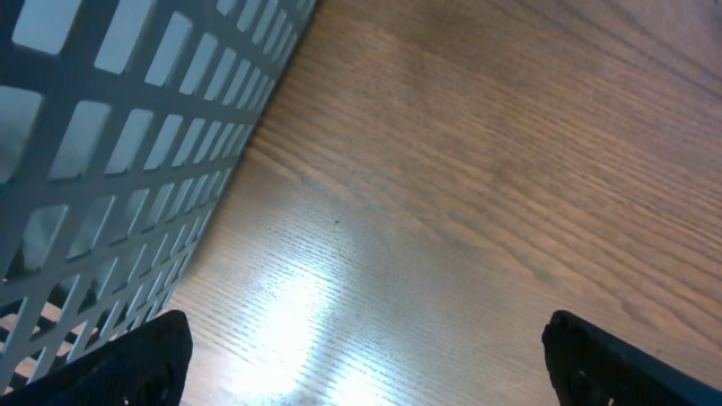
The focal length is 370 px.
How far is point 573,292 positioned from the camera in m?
0.32

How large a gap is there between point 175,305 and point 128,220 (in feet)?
0.69

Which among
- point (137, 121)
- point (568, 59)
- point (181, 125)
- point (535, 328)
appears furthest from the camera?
point (535, 328)

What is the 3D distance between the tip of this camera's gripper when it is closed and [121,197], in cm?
11.7

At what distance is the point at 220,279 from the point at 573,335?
1.042ft

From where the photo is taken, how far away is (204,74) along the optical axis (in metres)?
0.17

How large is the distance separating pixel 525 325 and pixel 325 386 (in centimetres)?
19.1

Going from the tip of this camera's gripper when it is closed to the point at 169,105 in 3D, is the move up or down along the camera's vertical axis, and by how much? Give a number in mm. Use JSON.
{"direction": "up", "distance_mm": 75}

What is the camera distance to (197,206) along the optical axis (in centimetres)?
25.4

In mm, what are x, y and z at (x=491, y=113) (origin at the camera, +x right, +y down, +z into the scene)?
(107, -76, 306)

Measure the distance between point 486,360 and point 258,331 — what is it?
211 millimetres

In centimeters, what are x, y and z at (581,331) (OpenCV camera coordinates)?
(4.7, 2.7, 7.8)

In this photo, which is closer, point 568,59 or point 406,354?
point 568,59

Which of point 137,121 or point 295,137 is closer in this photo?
point 137,121

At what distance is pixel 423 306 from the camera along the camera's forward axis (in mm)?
328

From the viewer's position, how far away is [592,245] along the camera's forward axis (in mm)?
312

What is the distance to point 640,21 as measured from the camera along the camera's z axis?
0.29m

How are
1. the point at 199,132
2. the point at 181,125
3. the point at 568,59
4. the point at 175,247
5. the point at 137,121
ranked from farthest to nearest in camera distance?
the point at 568,59
the point at 175,247
the point at 199,132
the point at 181,125
the point at 137,121

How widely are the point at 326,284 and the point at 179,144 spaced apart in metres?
0.19

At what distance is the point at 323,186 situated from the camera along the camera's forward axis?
323mm

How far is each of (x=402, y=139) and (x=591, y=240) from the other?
0.18 metres

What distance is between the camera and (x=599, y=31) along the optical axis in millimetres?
293

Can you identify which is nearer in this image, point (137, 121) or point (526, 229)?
point (137, 121)

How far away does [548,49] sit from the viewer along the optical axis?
29.8cm

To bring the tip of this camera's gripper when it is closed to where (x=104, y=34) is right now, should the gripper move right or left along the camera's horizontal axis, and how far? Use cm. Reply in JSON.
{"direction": "left", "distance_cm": 7.0}

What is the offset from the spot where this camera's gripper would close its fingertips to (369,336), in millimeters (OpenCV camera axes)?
(6, 87, 239)

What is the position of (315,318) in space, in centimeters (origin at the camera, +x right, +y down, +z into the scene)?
(-4.5, 10.5, 33.7)
